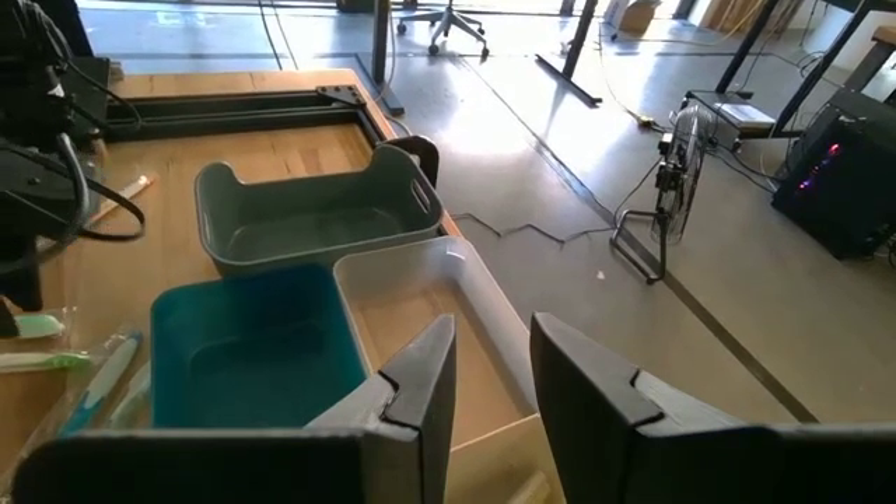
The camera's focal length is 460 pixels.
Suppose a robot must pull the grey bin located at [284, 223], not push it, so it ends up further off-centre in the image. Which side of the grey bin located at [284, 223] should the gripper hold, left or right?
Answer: Left
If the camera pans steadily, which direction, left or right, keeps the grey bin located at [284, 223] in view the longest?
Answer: Left
